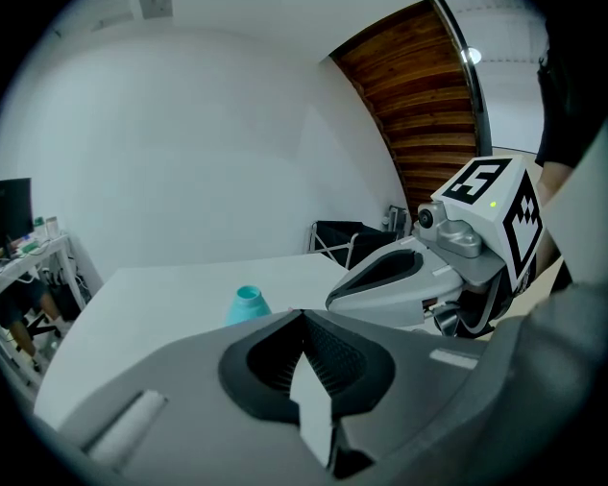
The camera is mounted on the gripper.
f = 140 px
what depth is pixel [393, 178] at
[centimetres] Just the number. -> 191
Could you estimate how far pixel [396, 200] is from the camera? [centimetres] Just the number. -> 212
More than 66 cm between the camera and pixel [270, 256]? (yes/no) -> Yes
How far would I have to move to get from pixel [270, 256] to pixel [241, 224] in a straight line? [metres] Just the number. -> 0.38
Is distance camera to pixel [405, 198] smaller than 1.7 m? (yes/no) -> No
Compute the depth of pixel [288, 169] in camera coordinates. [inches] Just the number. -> 43
